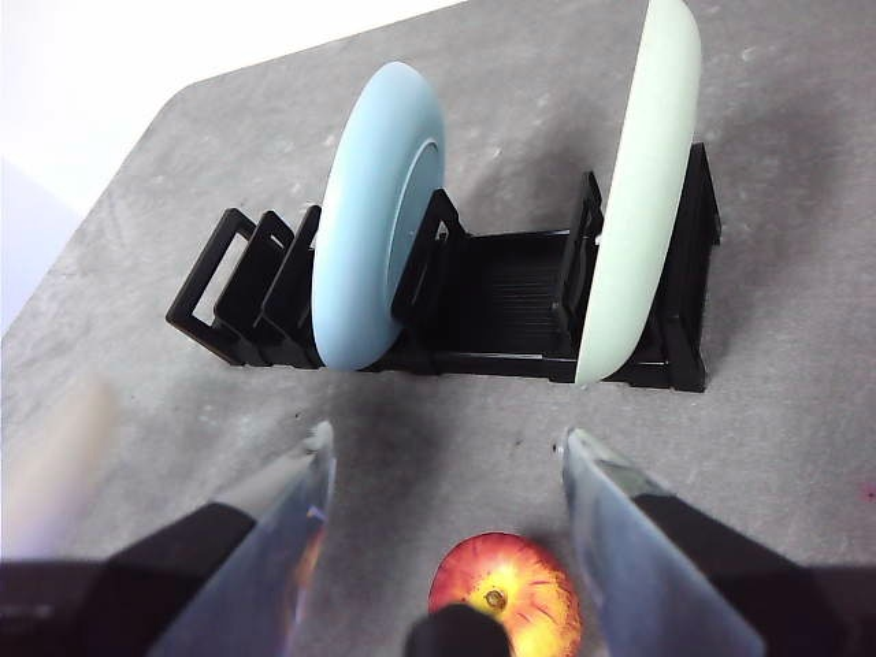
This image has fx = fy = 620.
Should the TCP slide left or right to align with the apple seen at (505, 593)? right
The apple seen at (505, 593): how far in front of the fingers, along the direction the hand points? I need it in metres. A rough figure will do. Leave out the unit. 0.11
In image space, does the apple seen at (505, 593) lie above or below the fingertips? below
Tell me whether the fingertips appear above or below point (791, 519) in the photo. above
